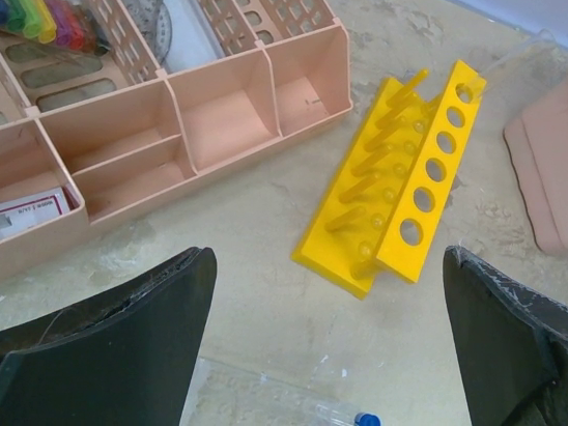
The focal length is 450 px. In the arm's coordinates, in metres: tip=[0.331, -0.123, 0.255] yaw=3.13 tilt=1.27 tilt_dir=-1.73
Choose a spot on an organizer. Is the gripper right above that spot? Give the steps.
Organizer: at (9, 138)
Going straight down, the gripper lands at: (205, 322)
Offset right in the picture ≈ -0.139 m
Offset up in the picture ≈ 0.091 m
Picture right, in the arm's axes = (cos(yaw), sin(yaw)) = (cos(3.13), sin(3.13)) = (-1.000, 0.012)
Picture up, in the arm's axes = (-sin(yaw), cos(yaw)) = (-0.012, -1.000)
Move = offset right × picture right + offset up × picture up = -0.139 × (-1.000, 0.012) + 0.091 × (-0.012, -1.000) = (0.138, -0.093) m
New position = tip + move = (0.331, -0.123) + (0.138, -0.093) = (0.469, -0.216) m
Distance to move = √(0.138² + (-0.093)²) = 0.166 m
Lined up (within 0.02 m)? 0.166 ≥ 0.02, so no
